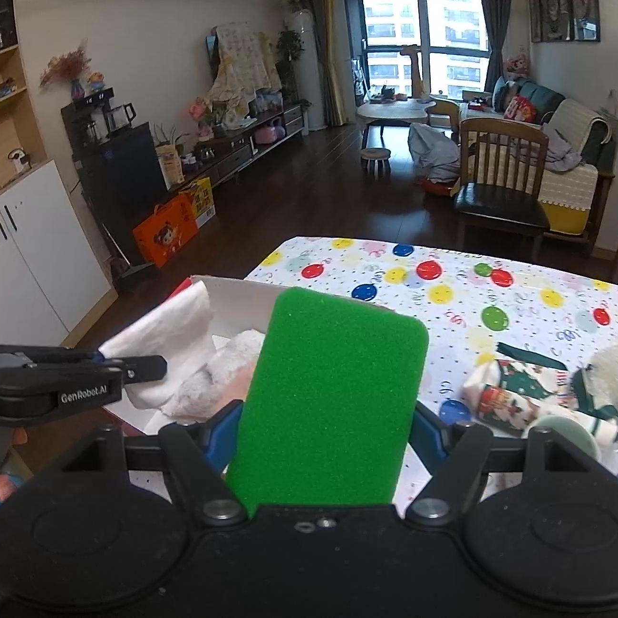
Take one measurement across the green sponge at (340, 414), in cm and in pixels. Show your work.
True size ≈ 6.3 cm
Endpoints: (248, 393), (409, 431)
Size in pixels = √((409 - 248)² + (431 - 393)²) = 165 px
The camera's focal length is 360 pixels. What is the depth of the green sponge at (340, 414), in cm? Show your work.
Distance from the camera = focal length · true size / size in pixels = 360 · 6.3 / 165 = 13.7 cm
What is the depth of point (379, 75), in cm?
387.0
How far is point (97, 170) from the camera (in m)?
1.620
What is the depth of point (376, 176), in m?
2.764
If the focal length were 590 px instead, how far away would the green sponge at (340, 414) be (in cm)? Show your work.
Distance from the camera = focal length · true size / size in pixels = 590 · 6.3 / 165 = 22.5 cm
